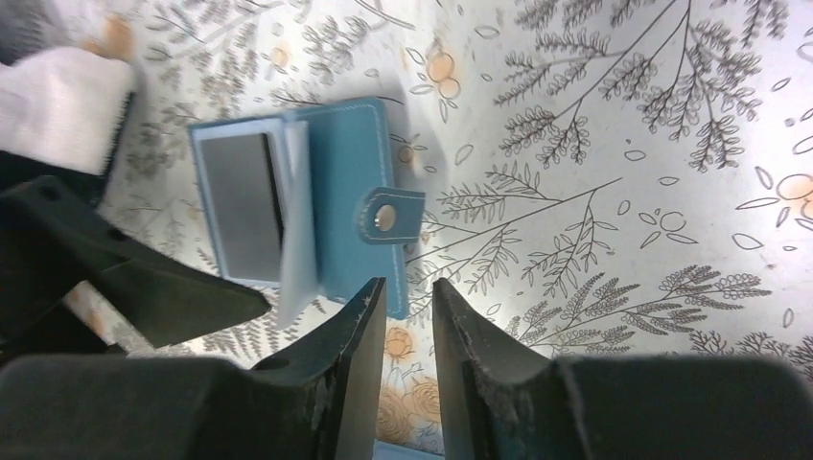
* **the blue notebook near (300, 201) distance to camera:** 21.7 centimeters
